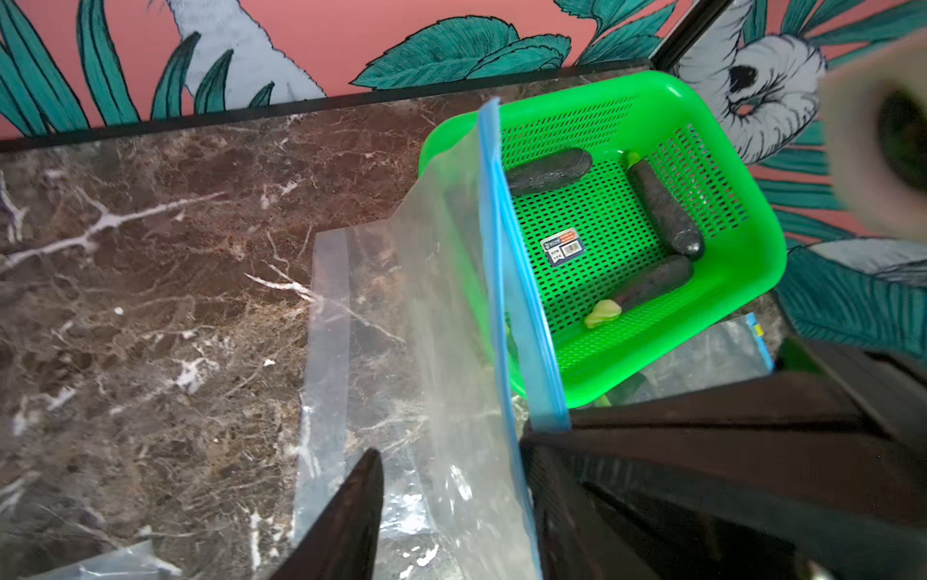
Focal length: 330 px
Looking down from my wrist, is the green basket at pixel 756,257 off to my left? (Y/N)
Answer:
N.
remaining TCP advance to the green basket at pixel 756,257 in mm?
Answer:
278 mm.
